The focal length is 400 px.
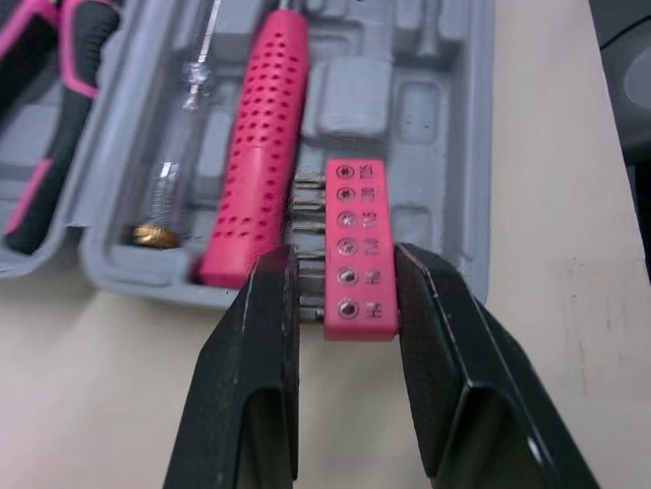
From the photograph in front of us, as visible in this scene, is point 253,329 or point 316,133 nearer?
point 253,329

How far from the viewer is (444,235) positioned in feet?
0.416

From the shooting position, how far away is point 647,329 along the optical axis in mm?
122

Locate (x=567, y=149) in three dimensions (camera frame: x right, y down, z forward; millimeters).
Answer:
(88, -34, 143)

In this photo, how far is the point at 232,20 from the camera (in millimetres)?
143

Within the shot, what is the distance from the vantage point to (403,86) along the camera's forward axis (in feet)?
0.480

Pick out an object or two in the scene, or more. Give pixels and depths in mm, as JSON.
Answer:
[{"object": "pink bit holder", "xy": [360, 251], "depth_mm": 97}, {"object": "hammer handle", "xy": [253, 152], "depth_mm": 127}]

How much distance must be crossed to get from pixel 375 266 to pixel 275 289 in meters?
0.030

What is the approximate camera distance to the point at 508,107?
0.151 m

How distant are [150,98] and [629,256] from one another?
168 mm

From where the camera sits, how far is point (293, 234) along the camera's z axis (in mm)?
122

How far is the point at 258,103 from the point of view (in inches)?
5.22

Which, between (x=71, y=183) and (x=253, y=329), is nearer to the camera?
(x=253, y=329)

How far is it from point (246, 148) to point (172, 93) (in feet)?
0.136

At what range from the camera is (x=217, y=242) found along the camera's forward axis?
11.8cm

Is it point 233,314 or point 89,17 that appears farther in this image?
point 89,17

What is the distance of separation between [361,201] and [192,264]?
0.053m

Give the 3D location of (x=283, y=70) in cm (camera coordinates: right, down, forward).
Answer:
(-1.4, -5.9, 13.5)
